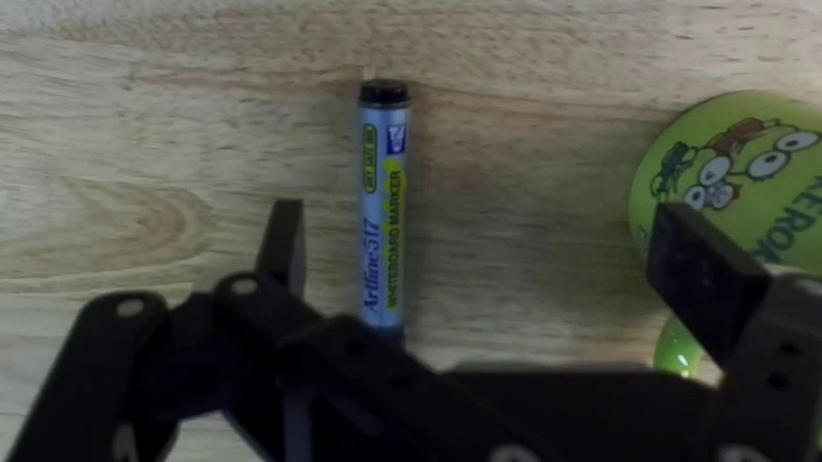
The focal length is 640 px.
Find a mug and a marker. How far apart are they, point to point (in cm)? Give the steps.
Mug: pixel (796, 173), depth ≈ 17.2 cm
Marker: pixel (382, 100), depth ≈ 21.3 cm
Offset across the image ≈ 11.1 cm
Depth offset = 21.3 - 17.2 = 4.1 cm
Total distance = sqrt(offset across the image^2 + depth offset^2) = sqrt(11.1^2 + 4.1^2) = 11.8 cm
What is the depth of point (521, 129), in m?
0.234
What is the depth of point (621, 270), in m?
0.251
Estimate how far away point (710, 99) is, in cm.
23.1
